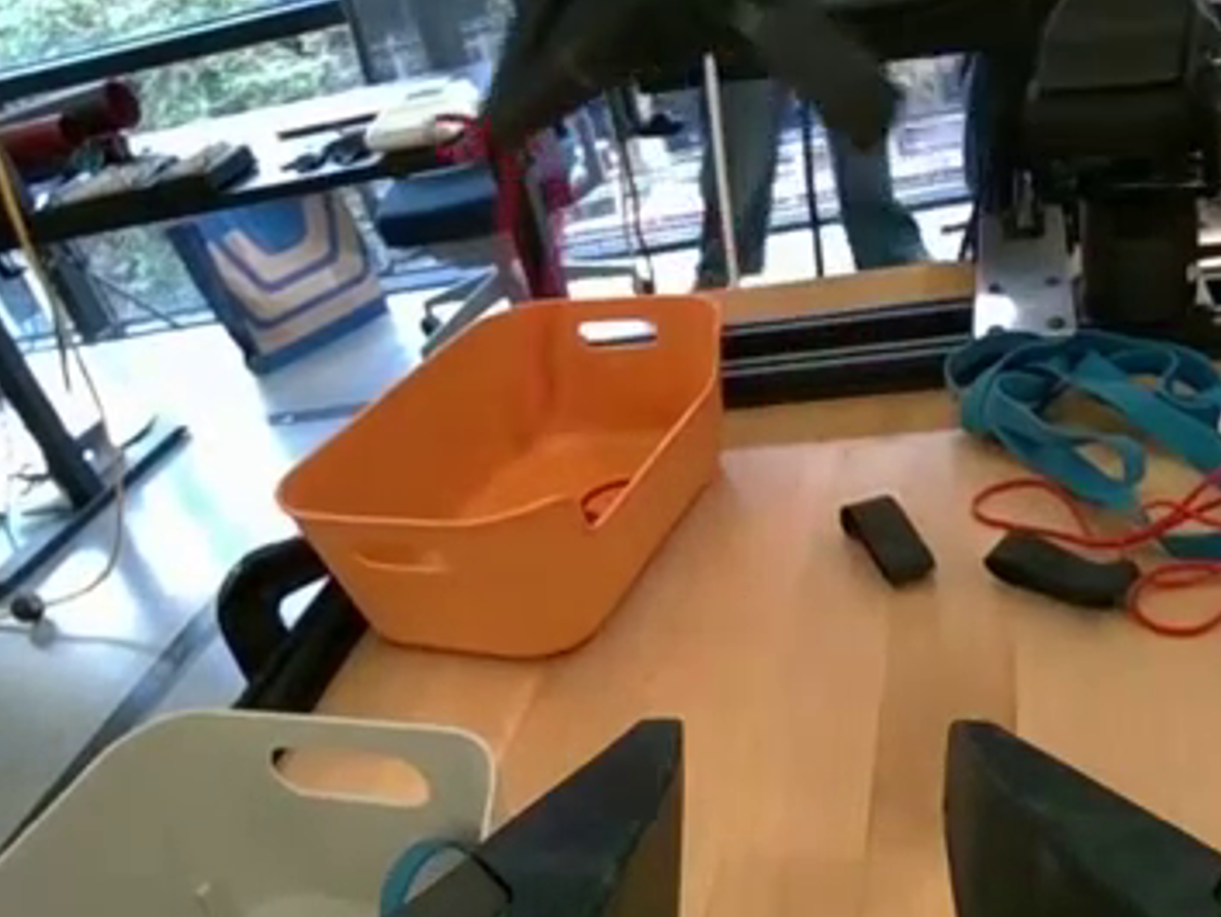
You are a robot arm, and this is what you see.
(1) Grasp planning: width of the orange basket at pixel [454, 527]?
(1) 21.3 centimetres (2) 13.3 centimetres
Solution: (1) 21.3 centimetres
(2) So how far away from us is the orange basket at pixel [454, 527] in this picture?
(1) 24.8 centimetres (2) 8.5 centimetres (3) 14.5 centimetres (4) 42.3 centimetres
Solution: (4) 42.3 centimetres
